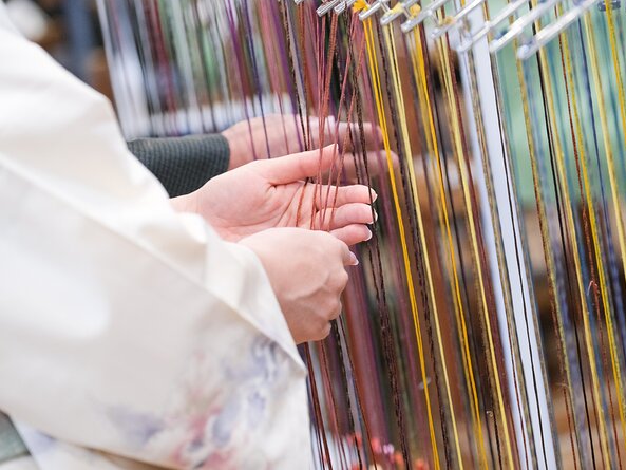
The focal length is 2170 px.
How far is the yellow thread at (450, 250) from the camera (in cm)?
190.1
